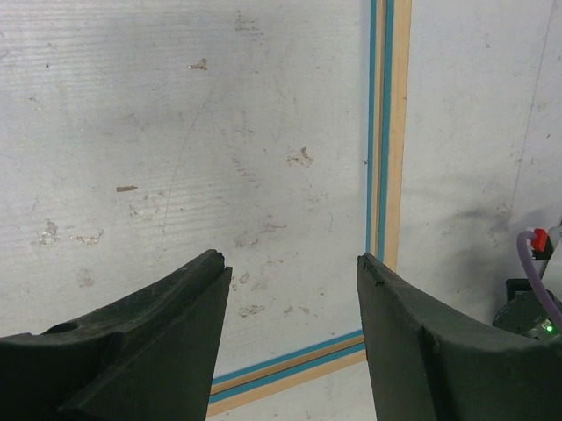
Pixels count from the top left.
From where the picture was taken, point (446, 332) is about 69 mm away.
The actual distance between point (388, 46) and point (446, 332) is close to 242 mm.
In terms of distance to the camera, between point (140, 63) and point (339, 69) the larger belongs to point (339, 69).
